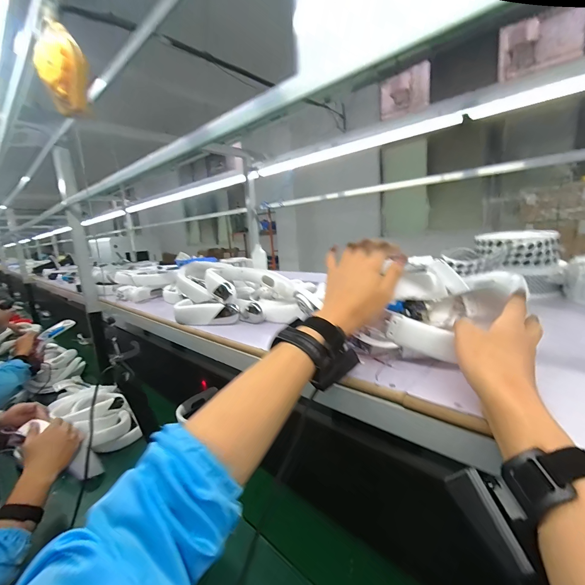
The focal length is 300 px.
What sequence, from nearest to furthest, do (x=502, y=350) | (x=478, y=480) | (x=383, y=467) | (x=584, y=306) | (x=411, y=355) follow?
(x=478, y=480) → (x=502, y=350) → (x=411, y=355) → (x=584, y=306) → (x=383, y=467)

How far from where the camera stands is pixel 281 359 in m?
0.344

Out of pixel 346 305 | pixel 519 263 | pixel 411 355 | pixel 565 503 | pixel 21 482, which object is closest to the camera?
pixel 565 503

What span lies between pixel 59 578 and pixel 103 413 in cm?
97.6

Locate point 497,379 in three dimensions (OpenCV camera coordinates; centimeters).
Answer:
(19.1, 8.1, 28.0)

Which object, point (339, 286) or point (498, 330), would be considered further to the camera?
point (339, 286)

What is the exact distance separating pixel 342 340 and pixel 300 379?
0.074m

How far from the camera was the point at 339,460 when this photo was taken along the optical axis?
955 millimetres

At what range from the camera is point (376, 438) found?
92.2 cm

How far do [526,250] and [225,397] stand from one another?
0.845 metres

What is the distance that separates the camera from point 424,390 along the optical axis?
15.03 inches

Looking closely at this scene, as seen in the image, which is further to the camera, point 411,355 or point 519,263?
point 519,263

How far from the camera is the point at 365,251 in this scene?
45.5cm

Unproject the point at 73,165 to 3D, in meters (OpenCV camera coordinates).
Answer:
(-0.894, -0.521, 1.232)

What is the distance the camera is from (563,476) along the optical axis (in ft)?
0.689

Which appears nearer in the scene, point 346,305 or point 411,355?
point 346,305

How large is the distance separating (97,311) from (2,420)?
1.980ft

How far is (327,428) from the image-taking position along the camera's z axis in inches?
38.92

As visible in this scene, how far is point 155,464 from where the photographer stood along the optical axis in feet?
0.822

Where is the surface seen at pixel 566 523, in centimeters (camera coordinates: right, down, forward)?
(18.0, 15.1, 19.8)

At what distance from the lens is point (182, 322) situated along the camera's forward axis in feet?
2.457

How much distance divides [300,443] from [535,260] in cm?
86.3

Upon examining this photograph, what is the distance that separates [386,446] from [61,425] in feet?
2.764
